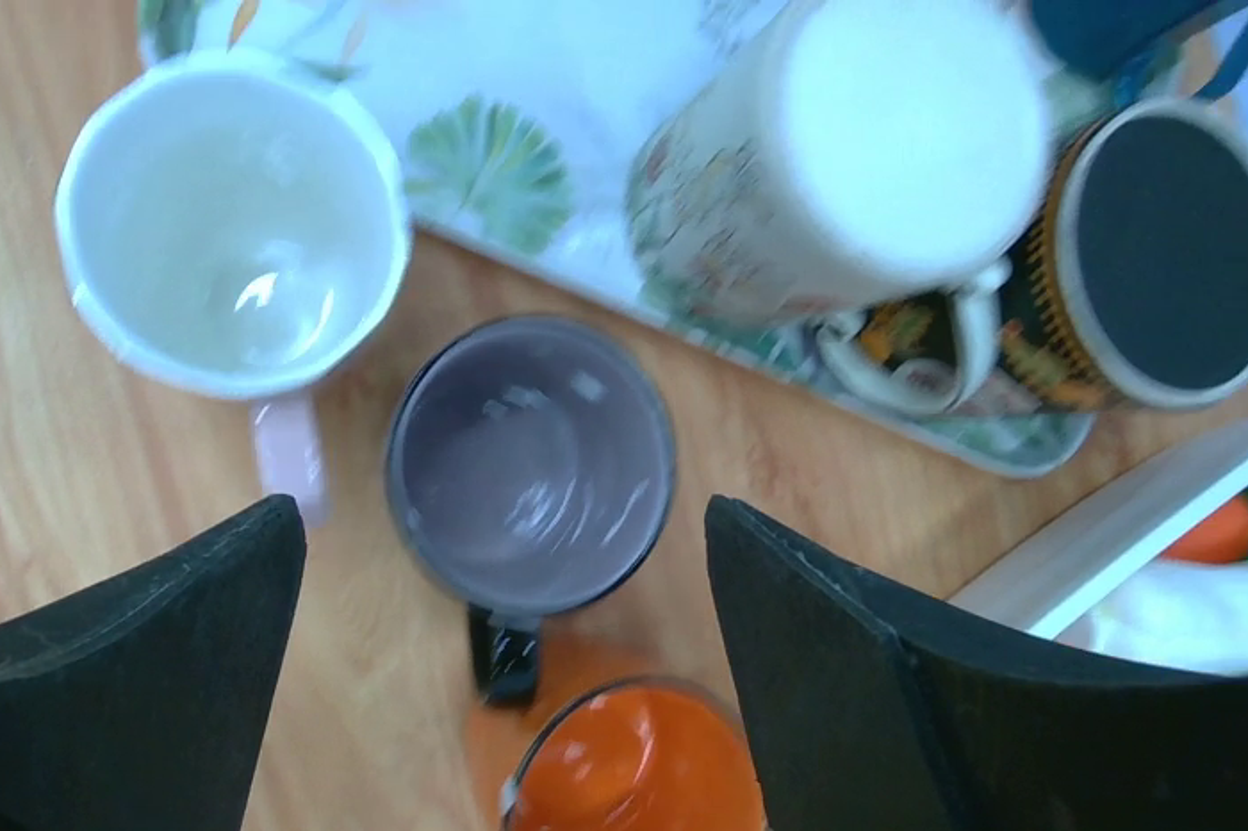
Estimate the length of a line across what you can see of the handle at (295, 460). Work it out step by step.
Actual size ≈ 1.6 cm
Endpoints: (259, 466), (320, 457)
Size in the image = √((320 − 259)² + (466 − 457)²) = 62 px
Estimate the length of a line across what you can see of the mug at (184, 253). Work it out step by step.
Actual size ≈ 7.9 cm
Endpoints: (53, 211), (382, 318)
Size in the image = √((382 − 53)² + (318 − 211)²) = 346 px
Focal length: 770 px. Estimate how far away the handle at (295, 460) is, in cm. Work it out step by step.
Distance = focal length × actual size / size in the image = 770 × 1.6 / 62 = 19.9 cm
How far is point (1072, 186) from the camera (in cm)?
23.8
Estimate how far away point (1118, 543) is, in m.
0.297
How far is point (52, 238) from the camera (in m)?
0.278
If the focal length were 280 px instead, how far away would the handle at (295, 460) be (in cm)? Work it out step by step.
Distance = focal length × actual size / size in the image = 280 × 1.6 / 62 = 7.2 cm
